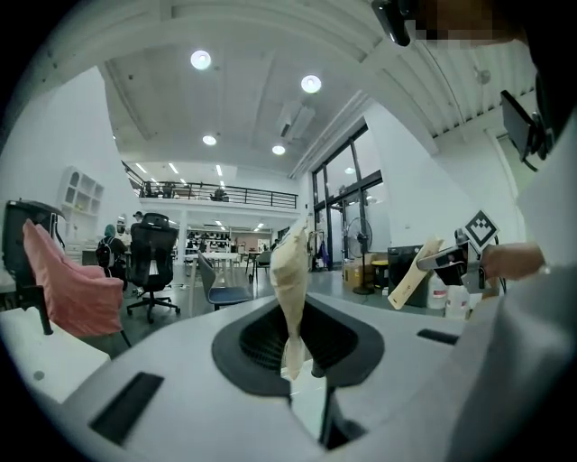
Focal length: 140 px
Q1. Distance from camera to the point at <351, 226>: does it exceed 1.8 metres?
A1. yes

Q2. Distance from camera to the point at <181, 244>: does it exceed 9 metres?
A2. no

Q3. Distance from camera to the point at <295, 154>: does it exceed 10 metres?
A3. no

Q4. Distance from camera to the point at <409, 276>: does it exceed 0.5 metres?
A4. no

